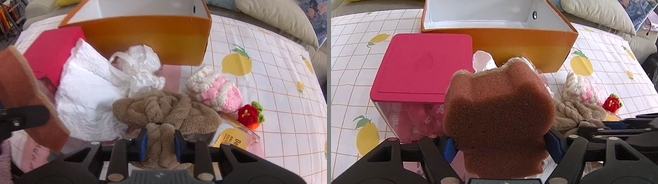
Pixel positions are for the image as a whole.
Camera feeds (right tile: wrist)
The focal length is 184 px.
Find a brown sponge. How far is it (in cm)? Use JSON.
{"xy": [501, 117], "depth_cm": 10.2}
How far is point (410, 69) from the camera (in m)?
0.188
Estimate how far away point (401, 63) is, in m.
0.190
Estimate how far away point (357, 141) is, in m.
0.214
